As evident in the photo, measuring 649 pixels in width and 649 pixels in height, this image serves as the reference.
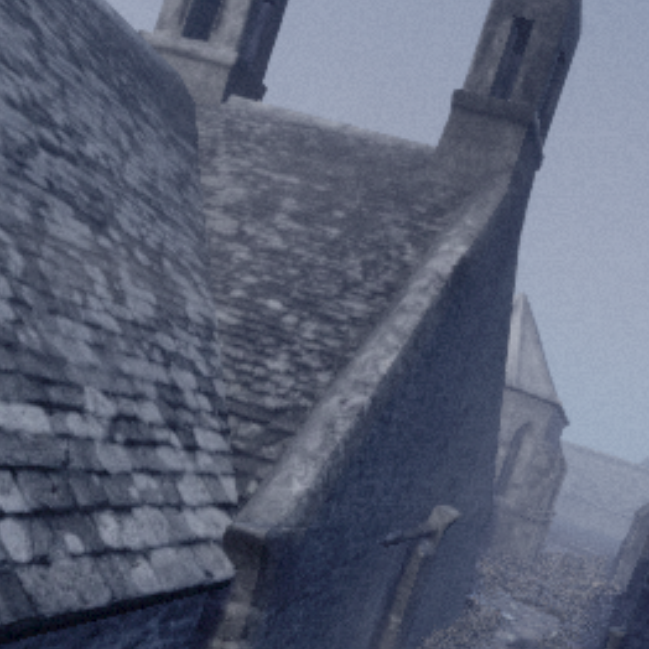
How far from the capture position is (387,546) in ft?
37.2

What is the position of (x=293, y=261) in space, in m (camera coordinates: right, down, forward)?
(-0.34, -0.75, 11.01)

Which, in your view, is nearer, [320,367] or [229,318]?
[320,367]

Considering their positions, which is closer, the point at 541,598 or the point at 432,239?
the point at 432,239

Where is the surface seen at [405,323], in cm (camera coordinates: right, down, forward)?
(98, 3, 949)

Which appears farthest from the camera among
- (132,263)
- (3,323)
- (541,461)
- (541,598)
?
(541,461)

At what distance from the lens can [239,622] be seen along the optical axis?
655 centimetres

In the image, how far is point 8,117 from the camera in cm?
801

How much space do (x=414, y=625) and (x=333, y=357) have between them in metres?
8.21

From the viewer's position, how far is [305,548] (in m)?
7.35

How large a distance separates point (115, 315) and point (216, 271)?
11.0 feet

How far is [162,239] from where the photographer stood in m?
9.81

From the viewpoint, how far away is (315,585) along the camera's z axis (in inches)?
319

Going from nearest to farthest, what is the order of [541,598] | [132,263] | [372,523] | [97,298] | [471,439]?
1. [97,298]
2. [132,263]
3. [372,523]
4. [471,439]
5. [541,598]

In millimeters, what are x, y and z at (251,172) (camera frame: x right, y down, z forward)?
(-1010, -2199, 13119)

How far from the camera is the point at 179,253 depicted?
10.1 m

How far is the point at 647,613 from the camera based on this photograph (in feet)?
40.4

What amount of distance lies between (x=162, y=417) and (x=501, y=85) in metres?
9.21

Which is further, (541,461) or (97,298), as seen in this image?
(541,461)

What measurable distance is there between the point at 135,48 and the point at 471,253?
6385 mm

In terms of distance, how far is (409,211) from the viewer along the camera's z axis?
1221cm

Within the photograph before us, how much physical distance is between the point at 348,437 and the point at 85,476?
2.95 metres

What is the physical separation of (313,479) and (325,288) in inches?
144
